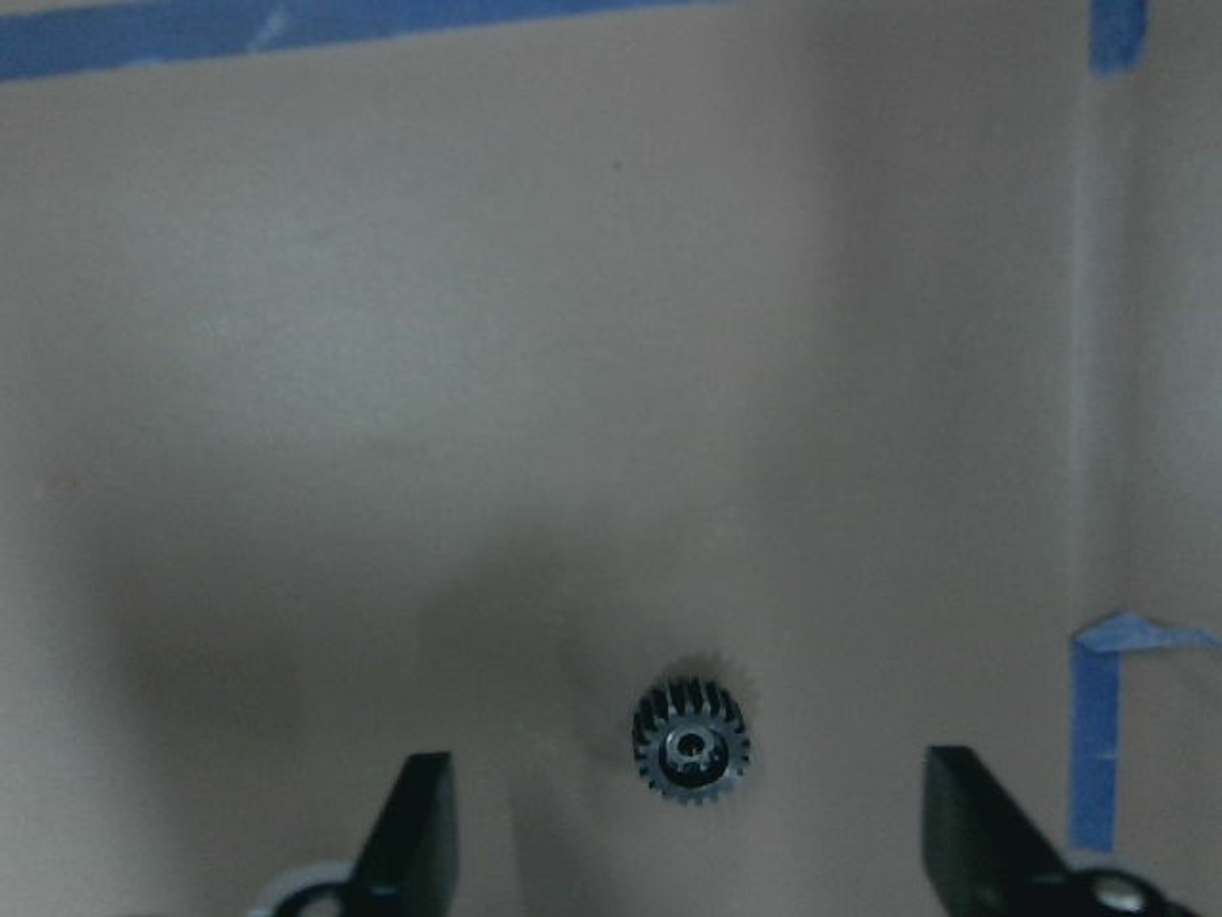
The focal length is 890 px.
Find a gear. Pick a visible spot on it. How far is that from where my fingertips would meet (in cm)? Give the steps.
Where the fingertips would meet: at (684, 779), depth: about 16.0 cm
Gear: at (690, 730), depth: about 16.7 cm
Ahead = object depth - fingertip depth = 16.7 - 16.0 = 0.7 cm
Right of the fingertips: about 0.2 cm
Down from the fingertips: about -0.7 cm
Distance = sqrt(ahead^2 + right^2 + down^2) = sqrt(0.7^2 + 0.2^2 + (-0.7)^2) = 1.0 cm
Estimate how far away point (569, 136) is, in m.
0.149
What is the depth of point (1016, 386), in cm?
16.2
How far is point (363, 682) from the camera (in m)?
0.171
